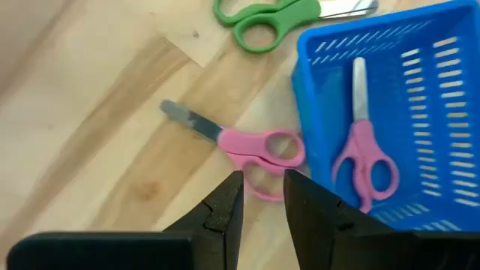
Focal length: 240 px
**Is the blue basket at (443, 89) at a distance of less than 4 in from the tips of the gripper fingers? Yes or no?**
No

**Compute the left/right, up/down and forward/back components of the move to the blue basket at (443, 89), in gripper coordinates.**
Right by 5.3 in, up by 1.1 in, forward by 3.1 in

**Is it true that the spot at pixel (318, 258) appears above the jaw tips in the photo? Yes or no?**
No

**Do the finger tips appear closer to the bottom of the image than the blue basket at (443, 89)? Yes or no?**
Yes

